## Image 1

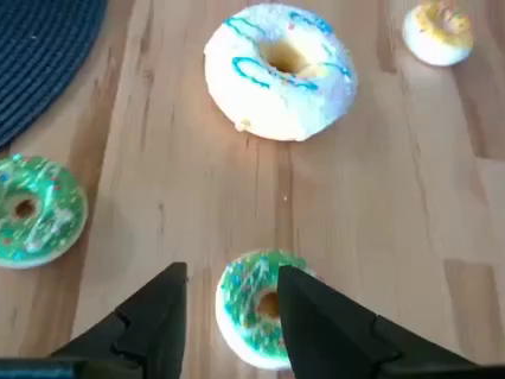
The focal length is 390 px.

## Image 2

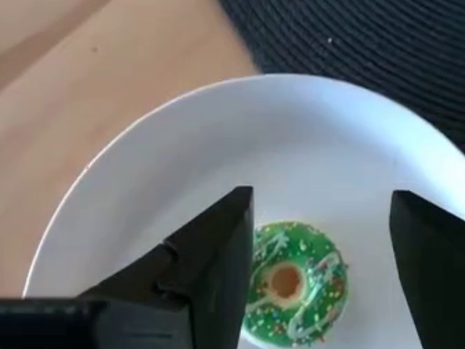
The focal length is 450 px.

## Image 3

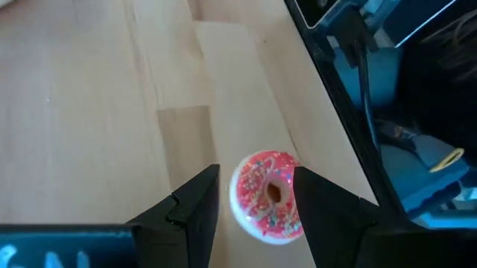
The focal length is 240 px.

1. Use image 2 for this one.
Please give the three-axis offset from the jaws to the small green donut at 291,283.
left by 0.4 inches, down by 2.3 inches, forward by 1.9 inches
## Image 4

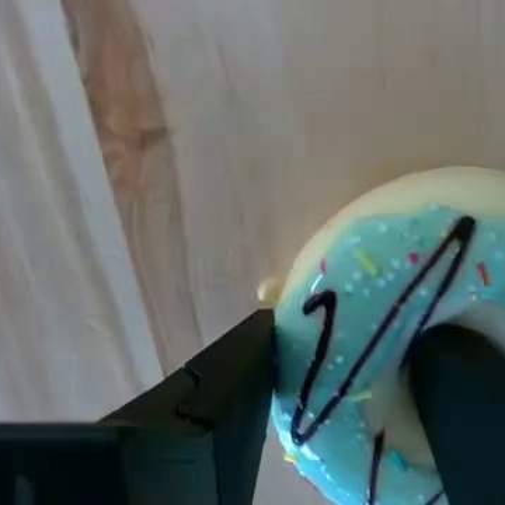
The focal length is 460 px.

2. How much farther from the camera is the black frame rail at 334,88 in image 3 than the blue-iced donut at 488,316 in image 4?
4.2 inches
